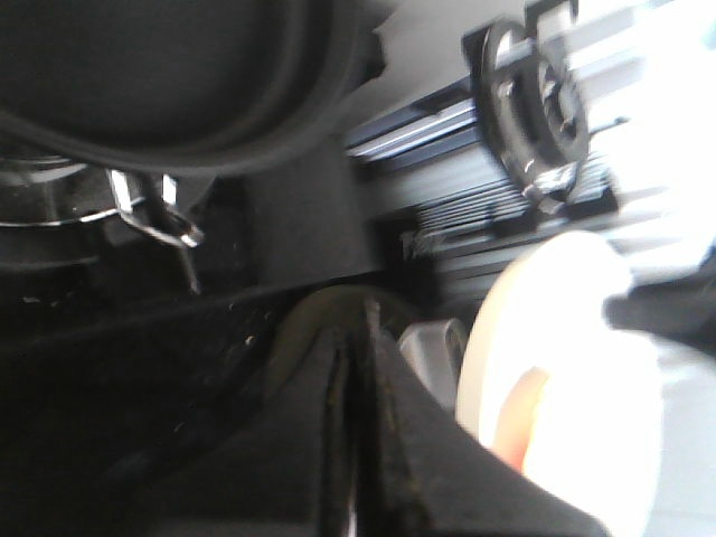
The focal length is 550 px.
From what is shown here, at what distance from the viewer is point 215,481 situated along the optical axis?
0.202 ft

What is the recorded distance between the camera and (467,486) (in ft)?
0.210

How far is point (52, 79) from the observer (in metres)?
0.147

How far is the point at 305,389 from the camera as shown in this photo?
0.091 m

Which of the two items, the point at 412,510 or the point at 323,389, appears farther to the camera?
the point at 323,389

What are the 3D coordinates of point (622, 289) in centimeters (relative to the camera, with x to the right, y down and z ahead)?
(16.1, 2.8, 33.8)

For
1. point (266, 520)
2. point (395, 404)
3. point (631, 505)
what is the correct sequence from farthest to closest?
1. point (631, 505)
2. point (395, 404)
3. point (266, 520)

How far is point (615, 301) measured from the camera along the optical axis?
1.095ft

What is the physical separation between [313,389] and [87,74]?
11.9 centimetres

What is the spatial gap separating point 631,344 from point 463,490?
31.5cm

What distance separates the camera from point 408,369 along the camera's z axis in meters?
0.099

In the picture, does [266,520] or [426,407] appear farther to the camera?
[426,407]

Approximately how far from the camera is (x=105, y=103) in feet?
0.518

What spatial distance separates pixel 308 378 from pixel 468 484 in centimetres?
3.8

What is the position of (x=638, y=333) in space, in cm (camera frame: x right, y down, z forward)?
(17.3, 5.6, 34.3)

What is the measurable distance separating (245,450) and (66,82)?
125 mm

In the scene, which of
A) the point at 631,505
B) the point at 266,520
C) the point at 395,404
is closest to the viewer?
the point at 266,520

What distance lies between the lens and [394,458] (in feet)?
0.235

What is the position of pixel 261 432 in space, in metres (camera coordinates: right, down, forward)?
(-0.013, 0.026, 0.076)

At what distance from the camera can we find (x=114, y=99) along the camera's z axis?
6.33 inches

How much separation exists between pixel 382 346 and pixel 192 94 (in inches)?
4.65

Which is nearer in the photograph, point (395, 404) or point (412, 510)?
point (412, 510)
